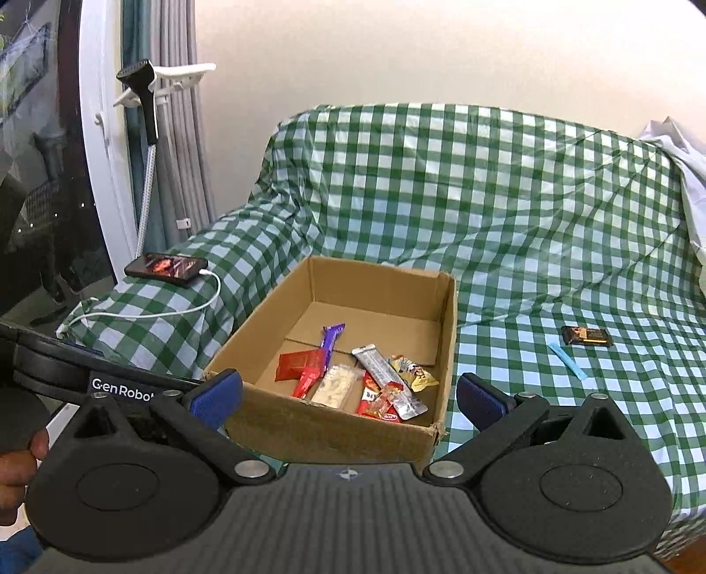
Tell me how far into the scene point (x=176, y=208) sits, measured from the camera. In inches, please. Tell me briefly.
Relative to the camera, point (x=176, y=208) sits at a depth of 36.6 inches.
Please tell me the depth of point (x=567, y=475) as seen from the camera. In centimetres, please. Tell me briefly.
Point (x=567, y=475) sits 4.6 centimetres from the camera.
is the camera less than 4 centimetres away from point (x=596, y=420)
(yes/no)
no
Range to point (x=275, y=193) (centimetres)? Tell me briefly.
Measured from the camera, point (x=275, y=193) is 87.6 centimetres away.
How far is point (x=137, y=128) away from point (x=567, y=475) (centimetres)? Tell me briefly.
Measured point to point, point (x=137, y=128) and point (x=567, y=475) are 117.2 centimetres apart.
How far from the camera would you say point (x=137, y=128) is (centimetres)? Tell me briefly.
Seen from the camera, point (x=137, y=128) lies at a depth of 78.7 centimetres.
